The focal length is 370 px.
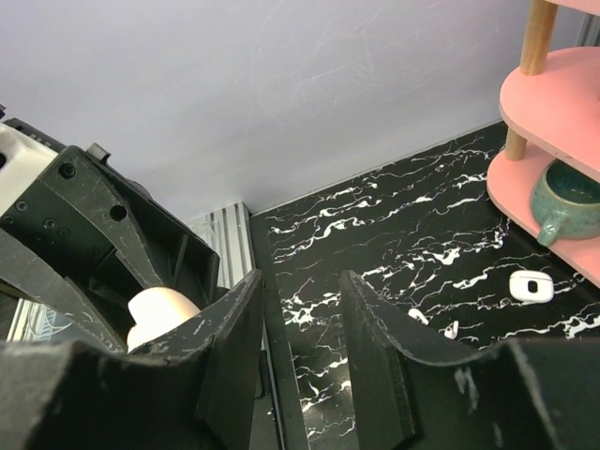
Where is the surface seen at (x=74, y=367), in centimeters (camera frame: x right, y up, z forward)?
(-2.2, -1.3, 3.4)

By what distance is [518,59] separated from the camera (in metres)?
0.663

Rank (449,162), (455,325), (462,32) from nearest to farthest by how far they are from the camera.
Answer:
(455,325)
(462,32)
(449,162)

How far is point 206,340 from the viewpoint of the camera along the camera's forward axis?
7.9cm

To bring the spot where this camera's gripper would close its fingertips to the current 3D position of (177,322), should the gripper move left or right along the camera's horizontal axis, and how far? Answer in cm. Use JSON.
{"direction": "left", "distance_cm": 4.5}

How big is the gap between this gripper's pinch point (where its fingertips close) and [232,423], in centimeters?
6.9

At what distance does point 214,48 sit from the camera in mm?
551

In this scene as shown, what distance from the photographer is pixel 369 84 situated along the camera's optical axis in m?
0.648

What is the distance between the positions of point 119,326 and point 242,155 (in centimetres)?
57.2

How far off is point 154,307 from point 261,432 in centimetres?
47.4

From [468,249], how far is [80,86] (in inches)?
25.96

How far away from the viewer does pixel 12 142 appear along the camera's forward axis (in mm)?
193

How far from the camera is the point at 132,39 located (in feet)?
1.708

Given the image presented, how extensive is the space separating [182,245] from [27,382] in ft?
0.598

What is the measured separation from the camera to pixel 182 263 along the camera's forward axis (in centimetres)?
20.8

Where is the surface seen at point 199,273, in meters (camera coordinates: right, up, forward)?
(-0.062, -0.026, 0.218)

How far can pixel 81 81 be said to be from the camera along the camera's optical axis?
552 millimetres

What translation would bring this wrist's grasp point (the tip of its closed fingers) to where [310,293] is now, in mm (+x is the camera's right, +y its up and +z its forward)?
(14, -93, 485)

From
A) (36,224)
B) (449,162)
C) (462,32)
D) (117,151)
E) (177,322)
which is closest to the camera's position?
(177,322)

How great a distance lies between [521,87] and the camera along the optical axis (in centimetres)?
48.6

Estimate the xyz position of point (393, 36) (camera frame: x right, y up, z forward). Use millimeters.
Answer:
(144, 311, 587)

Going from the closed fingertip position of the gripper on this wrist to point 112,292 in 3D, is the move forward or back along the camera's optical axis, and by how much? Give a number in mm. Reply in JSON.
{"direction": "forward", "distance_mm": 59}

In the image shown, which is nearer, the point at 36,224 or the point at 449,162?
the point at 36,224

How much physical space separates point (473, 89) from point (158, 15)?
0.560m

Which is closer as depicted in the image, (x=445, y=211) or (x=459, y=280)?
(x=459, y=280)

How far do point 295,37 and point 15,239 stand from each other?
50.2cm
